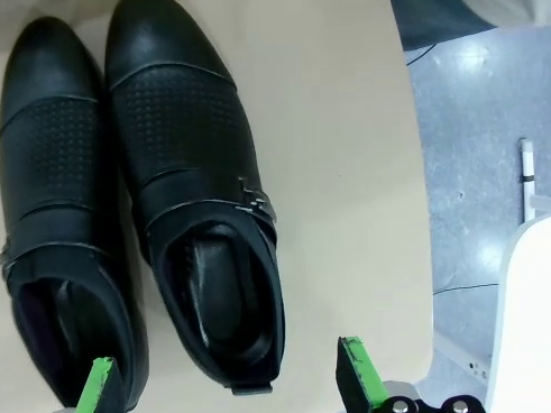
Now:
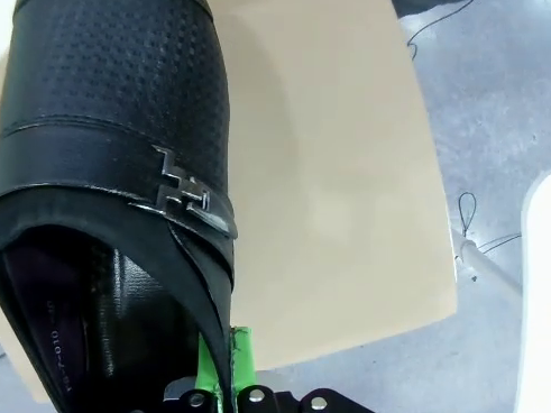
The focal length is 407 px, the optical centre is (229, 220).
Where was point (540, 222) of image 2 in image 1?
[519, 274]
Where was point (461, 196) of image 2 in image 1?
hidden
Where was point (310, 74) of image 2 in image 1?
[298, 80]
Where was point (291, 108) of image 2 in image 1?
[270, 118]
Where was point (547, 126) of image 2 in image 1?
[474, 184]
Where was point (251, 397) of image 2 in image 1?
on the gripper
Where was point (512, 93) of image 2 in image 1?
[442, 150]
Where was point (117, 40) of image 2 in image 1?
moved
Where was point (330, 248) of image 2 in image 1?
[299, 300]
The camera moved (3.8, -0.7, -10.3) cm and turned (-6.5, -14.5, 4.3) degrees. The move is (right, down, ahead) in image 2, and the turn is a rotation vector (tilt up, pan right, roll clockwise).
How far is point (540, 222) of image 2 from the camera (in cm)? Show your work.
Match in image 1: (519, 274)
Lens distortion: too large to triangulate
Depth by eye ≈ 37.5 cm
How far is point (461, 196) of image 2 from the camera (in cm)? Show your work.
Match in image 1: hidden, so can't triangulate
Depth by eye ≈ 124.6 cm
